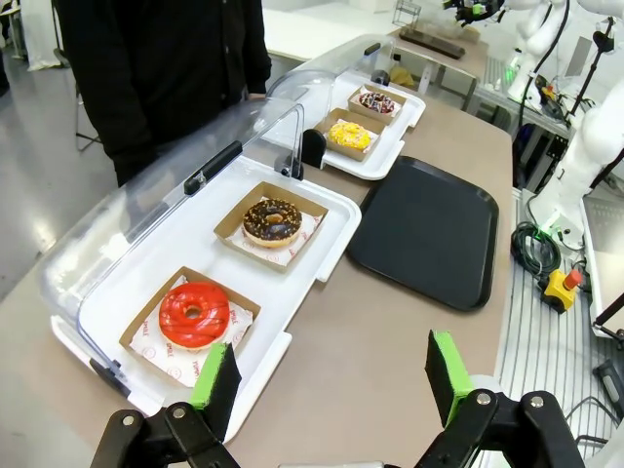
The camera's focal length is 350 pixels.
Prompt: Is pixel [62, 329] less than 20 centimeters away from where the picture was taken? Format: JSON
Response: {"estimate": false}

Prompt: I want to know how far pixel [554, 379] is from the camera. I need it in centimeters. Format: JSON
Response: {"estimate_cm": 53.3}

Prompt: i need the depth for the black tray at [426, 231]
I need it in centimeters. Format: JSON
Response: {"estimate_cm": 61.2}

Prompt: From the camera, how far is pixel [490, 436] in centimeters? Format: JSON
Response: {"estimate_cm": 9.0}

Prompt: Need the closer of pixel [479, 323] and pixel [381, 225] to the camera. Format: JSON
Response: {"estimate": "pixel [479, 323]"}

